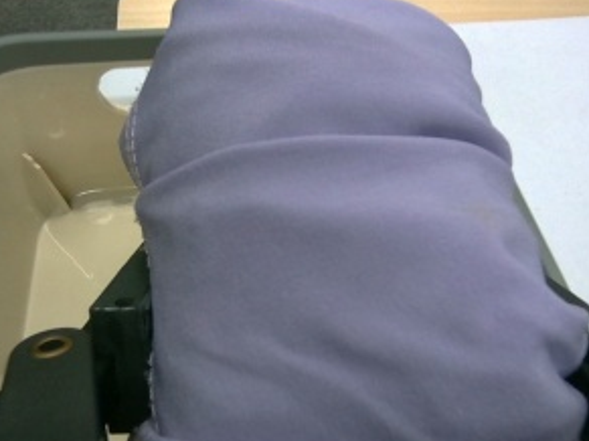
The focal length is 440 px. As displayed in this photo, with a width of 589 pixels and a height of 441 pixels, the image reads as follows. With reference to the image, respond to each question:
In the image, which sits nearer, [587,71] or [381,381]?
[381,381]

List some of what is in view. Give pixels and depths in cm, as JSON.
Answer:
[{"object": "lilac cloth", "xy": [349, 251], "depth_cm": 6.5}]

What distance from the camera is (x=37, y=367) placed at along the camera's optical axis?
0.215 feet

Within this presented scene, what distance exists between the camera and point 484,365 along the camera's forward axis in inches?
2.38

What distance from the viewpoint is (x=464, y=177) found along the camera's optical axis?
74 millimetres

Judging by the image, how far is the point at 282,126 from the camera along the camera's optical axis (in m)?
0.076

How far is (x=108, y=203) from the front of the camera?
222 mm

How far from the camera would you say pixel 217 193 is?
7.2cm

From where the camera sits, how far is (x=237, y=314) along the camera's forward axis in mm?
67

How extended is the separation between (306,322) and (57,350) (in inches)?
1.65

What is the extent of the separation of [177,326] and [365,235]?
0.110 ft

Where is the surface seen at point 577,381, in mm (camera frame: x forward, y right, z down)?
(75, 48, 27)

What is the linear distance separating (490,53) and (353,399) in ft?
1.064

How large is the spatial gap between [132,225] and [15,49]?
0.302 ft

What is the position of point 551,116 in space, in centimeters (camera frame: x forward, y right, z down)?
(29.0, 16.7, -6.8)

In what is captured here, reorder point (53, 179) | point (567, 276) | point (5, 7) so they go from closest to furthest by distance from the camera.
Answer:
point (53, 179)
point (567, 276)
point (5, 7)

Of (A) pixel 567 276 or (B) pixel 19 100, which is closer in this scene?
(B) pixel 19 100

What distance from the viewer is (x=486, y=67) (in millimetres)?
310
